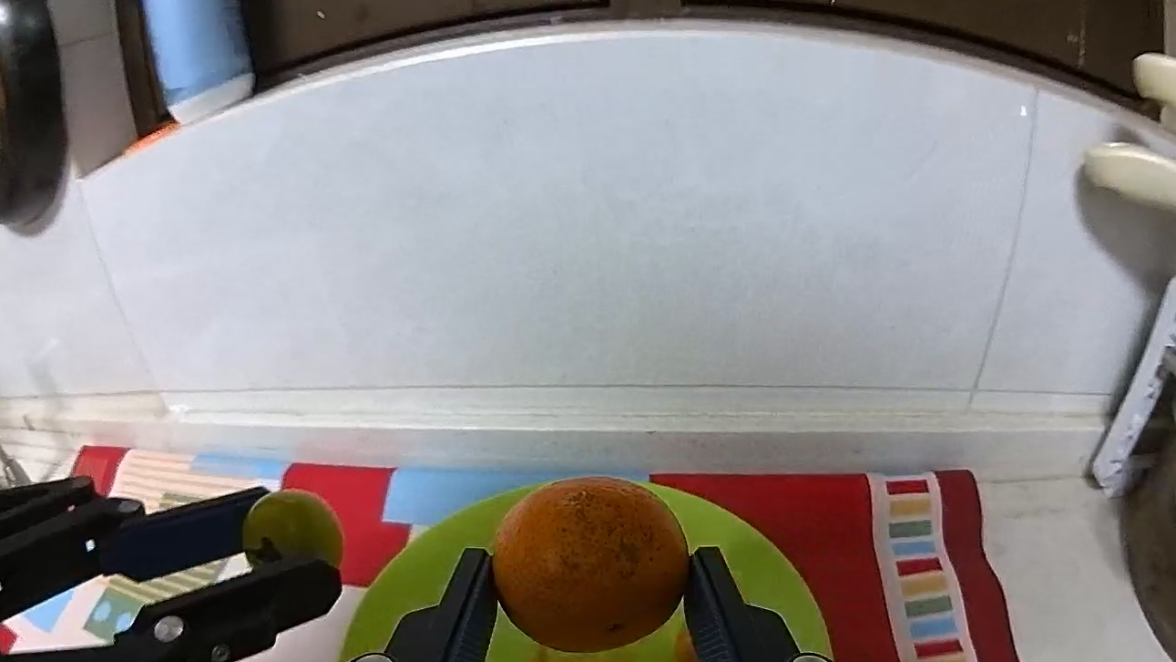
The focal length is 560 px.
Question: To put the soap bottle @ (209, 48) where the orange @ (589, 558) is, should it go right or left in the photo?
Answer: right

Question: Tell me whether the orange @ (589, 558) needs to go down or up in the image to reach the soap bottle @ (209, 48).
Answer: up

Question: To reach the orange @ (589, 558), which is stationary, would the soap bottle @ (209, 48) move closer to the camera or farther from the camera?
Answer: closer

